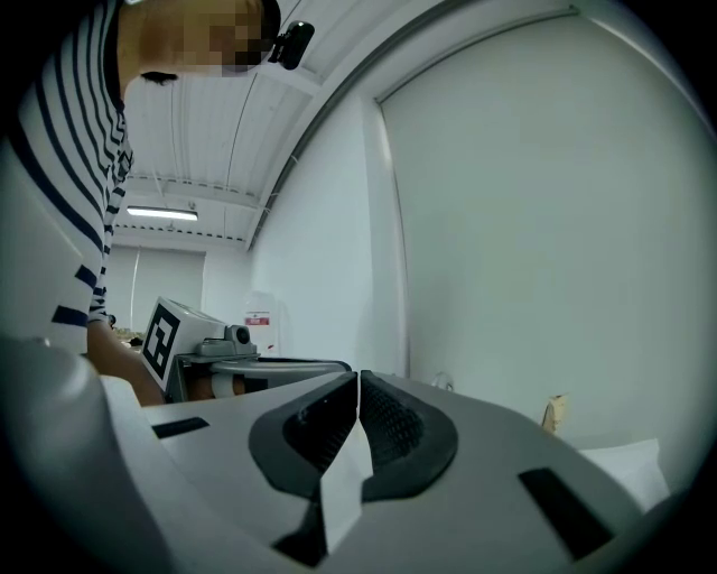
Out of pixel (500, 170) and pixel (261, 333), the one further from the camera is pixel (261, 333).
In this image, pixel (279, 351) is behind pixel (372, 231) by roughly sixty-seven centimetres.
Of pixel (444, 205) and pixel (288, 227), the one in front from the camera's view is pixel (444, 205).
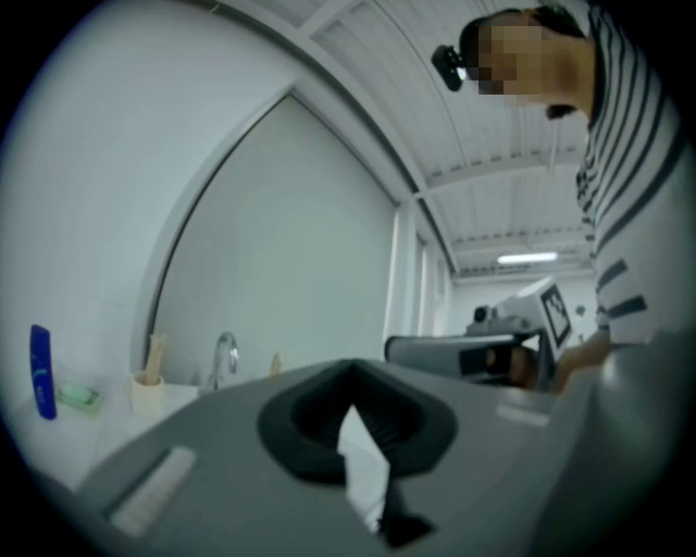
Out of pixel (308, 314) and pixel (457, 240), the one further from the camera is pixel (457, 240).
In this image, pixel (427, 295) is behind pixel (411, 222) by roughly fifty-four centimetres.
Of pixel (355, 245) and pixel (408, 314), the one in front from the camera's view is pixel (355, 245).
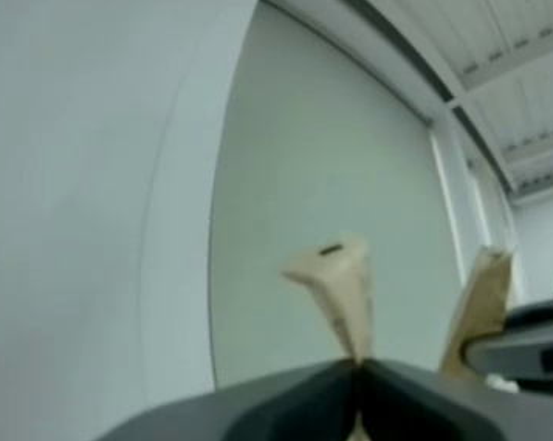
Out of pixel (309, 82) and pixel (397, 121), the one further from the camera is pixel (397, 121).
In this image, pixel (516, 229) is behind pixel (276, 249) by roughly two hundred two centimetres.
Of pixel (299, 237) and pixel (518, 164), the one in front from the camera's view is pixel (299, 237).
